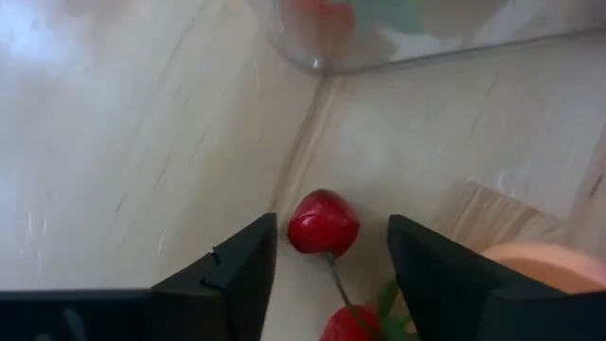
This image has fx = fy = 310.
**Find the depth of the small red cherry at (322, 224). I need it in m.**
0.095 metres.

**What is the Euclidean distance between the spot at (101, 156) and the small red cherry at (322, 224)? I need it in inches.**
3.5 inches.

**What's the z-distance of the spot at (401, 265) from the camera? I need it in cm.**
9.4 centimetres.

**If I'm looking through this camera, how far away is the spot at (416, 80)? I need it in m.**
0.113 metres.

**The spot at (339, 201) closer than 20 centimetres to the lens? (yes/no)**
Yes.

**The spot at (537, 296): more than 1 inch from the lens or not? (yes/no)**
Yes.

